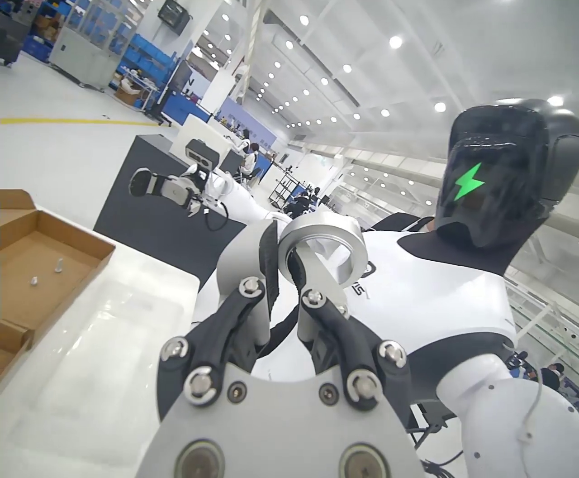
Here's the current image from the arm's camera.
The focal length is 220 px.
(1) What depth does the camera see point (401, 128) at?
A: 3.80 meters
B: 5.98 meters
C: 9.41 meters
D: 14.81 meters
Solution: B
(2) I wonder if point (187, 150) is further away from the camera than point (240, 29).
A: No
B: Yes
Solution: A
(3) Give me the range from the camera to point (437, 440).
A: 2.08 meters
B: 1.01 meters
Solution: A
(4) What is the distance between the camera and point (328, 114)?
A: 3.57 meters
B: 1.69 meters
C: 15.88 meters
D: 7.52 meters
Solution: D
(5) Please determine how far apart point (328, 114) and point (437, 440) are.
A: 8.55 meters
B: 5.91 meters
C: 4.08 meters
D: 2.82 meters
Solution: A
